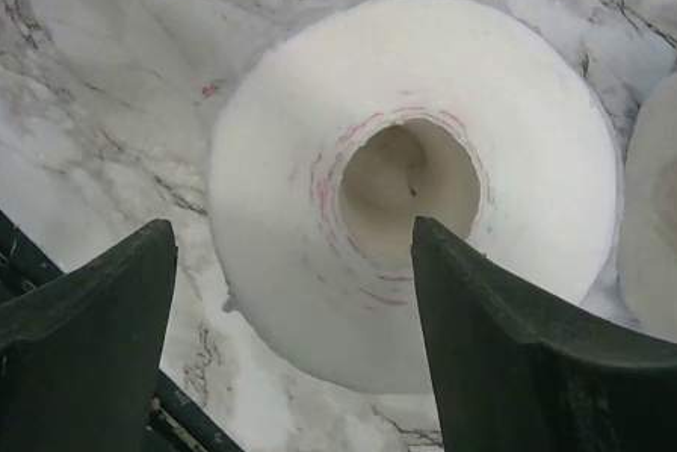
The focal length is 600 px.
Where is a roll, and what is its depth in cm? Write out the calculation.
Position in the image: (410, 105)
Endpoints: (230, 289), (582, 82)
Apparent span = sqrt((582 - 230)**2 + (289 - 82)**2) = 408 px
Real span ~ 10.9 cm
Distance = focal length * real span / apparent span = 600 * 10.9 / 408 = 16.0 cm
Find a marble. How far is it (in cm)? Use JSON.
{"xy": [64, 17], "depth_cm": 28.0}
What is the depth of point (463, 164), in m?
0.160
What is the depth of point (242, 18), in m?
0.275
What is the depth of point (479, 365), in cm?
8.9
